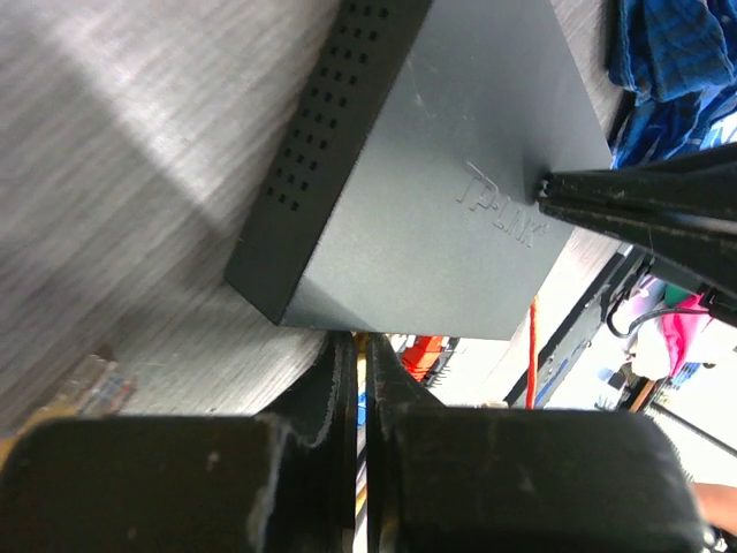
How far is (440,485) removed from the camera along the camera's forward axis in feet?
0.101

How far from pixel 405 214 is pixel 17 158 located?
79 millimetres

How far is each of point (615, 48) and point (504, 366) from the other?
0.706 ft

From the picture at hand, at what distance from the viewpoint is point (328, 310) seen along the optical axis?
0.369 feet

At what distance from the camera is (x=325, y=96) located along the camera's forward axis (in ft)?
0.334

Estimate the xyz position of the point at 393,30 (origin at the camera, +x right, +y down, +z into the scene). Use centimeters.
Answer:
(0.5, -5.1, 9.3)

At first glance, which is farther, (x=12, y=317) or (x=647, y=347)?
(x=647, y=347)

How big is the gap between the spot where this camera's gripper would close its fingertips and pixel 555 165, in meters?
0.095

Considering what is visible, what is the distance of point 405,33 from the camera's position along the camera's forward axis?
3.58 inches

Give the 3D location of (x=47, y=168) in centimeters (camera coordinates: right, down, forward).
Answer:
(-5.6, -1.9, 7.8)

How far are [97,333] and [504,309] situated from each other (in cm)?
15.4

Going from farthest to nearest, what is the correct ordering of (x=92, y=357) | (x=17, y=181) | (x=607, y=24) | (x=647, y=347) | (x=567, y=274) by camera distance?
(x=647, y=347)
(x=567, y=274)
(x=607, y=24)
(x=92, y=357)
(x=17, y=181)

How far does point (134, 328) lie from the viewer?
0.104m

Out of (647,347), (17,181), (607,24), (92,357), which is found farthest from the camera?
(647,347)

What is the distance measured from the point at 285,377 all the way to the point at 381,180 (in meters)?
0.081

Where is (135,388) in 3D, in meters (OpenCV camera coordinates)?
(-0.058, 0.027, 0.112)

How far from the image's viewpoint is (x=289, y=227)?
0.103 m

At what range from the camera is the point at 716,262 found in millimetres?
124

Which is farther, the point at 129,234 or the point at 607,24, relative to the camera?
the point at 607,24

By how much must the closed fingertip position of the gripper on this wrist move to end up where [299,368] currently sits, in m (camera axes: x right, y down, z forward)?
(-0.021, 0.012, 0.007)

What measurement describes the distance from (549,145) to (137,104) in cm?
12.7

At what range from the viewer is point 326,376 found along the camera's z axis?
3.87 inches

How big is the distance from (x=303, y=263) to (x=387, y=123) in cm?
3.5

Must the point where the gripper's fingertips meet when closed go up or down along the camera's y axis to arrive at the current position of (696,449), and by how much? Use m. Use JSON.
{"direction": "down", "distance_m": 1.301}

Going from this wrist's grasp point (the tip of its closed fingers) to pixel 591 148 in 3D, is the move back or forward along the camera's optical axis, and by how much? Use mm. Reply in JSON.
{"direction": "forward", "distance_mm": 32}

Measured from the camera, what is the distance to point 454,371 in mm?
264

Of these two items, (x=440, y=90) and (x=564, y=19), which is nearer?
(x=440, y=90)
